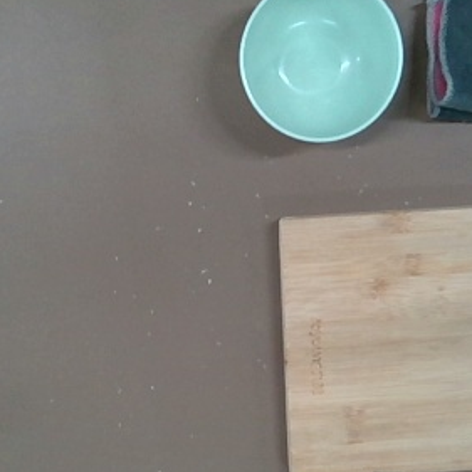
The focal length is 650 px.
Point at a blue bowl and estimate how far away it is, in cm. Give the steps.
Pixel: (319, 44)
Endpoints: (241, 57), (403, 57)
Size in the image = 403 - 241 = 162 px
Real size ~ 11.9 cm
Distance from the camera = focal length * real size / size in the image = 650 * 11.9 / 162 = 47.7 cm
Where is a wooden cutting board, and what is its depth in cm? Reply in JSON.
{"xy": [417, 309], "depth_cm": 55.2}
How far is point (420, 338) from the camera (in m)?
0.557
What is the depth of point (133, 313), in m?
0.562
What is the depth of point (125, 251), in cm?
55.1
